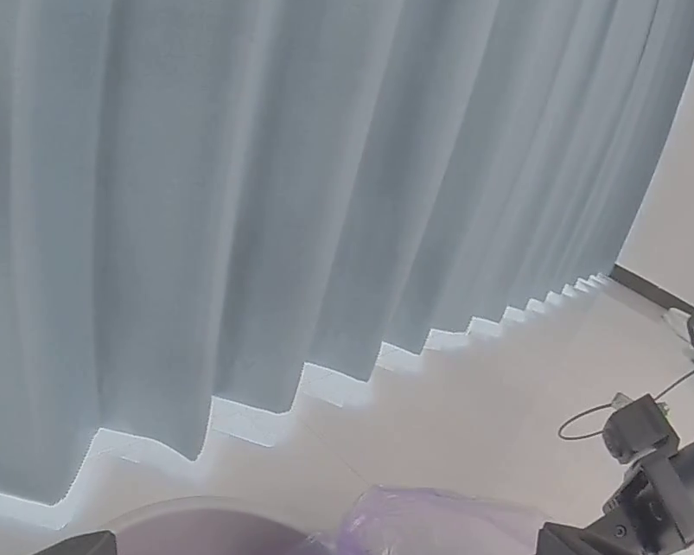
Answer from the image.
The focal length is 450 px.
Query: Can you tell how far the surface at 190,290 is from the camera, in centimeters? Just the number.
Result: 46.4
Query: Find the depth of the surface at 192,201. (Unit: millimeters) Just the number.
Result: 427
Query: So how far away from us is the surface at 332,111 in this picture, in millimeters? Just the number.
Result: 510
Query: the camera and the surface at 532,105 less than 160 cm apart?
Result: Yes
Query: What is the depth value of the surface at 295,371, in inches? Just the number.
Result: 26.3
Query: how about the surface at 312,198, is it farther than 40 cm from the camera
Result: Yes
